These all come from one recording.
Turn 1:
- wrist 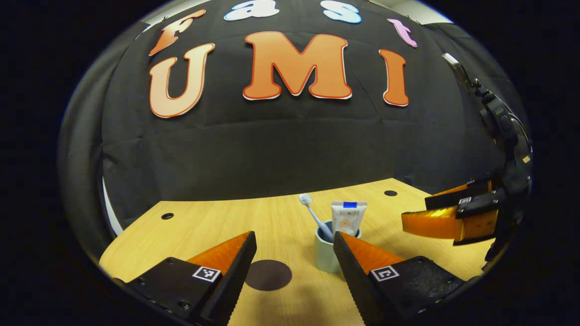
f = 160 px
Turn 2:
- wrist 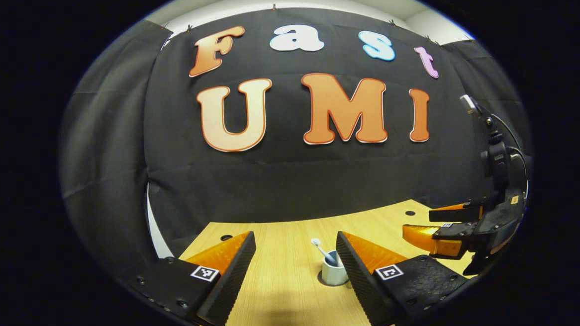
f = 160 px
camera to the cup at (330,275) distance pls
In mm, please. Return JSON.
{"result_mm": 292}
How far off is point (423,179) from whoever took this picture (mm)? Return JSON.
{"result_mm": 710}
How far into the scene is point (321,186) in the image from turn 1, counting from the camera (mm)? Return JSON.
{"result_mm": 645}
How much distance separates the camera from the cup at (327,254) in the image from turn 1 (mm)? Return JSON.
{"result_mm": 222}
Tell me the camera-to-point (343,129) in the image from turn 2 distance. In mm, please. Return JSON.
{"result_mm": 612}
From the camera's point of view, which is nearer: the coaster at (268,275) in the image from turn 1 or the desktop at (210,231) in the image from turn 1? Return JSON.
{"result": "coaster"}
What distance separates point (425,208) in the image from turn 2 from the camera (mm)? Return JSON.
{"result_mm": 618}
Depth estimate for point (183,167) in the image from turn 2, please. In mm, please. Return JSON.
{"result_mm": 632}
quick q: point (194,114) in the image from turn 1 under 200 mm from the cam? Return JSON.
{"result": false}
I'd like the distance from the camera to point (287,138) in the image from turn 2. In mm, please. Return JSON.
{"result_mm": 623}
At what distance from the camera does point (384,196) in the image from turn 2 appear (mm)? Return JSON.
{"result_mm": 719}
